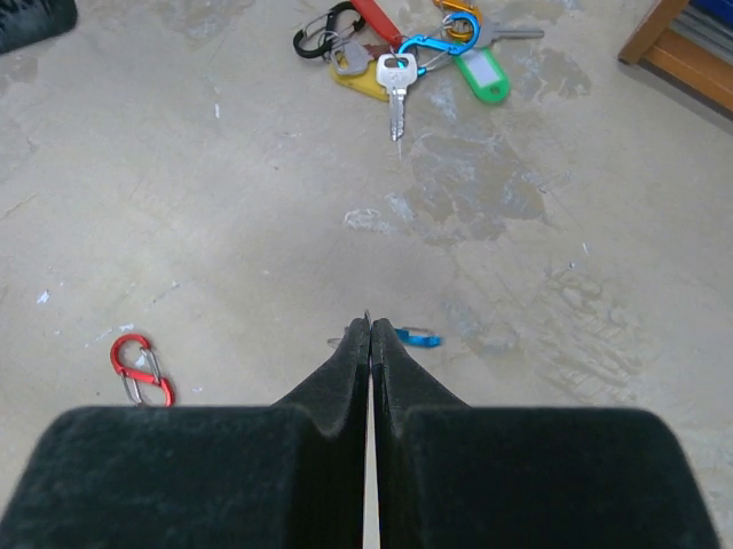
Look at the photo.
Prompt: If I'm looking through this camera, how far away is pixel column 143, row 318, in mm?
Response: I'd say 258 mm.

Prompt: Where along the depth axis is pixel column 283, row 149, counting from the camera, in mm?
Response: I'd say 271 mm.

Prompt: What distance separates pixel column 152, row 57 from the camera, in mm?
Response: Approximately 282 mm.

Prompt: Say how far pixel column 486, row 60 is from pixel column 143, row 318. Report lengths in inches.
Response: Around 10.0 in.

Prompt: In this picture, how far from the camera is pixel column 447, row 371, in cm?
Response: The camera is 24.9 cm from pixel column 447, row 371.

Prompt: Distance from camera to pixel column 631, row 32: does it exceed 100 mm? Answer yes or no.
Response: yes

